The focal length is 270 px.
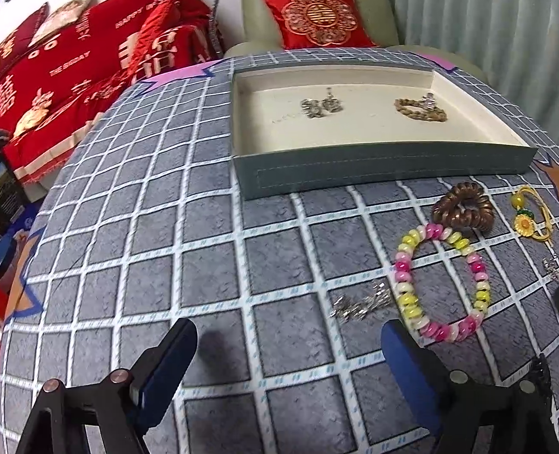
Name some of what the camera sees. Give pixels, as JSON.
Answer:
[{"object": "silver chain", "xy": [360, 306]}, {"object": "pink-and-yellow bead bracelet", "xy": [440, 283]}]

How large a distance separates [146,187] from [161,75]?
428 mm

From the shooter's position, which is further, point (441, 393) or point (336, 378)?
point (336, 378)

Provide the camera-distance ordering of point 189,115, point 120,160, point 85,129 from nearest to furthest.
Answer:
point 120,160, point 189,115, point 85,129

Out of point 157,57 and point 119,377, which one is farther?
point 157,57

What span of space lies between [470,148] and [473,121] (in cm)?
15.1

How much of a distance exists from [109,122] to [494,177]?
0.49 metres

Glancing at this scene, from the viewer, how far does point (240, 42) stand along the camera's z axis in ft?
4.32

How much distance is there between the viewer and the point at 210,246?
155 mm

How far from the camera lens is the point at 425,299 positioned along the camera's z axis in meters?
0.12

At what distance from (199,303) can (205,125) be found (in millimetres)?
200

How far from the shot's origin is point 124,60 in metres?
1.06

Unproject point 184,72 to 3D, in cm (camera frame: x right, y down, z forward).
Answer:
(-19.3, -31.9, 45.2)

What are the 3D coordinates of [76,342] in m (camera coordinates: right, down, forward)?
(-0.126, 0.067, 0.117)

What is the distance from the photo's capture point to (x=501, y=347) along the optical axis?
0.312 ft

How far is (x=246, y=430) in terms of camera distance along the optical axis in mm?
89

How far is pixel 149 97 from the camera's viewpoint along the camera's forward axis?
0.37 metres

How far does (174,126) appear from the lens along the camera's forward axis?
0.27 metres
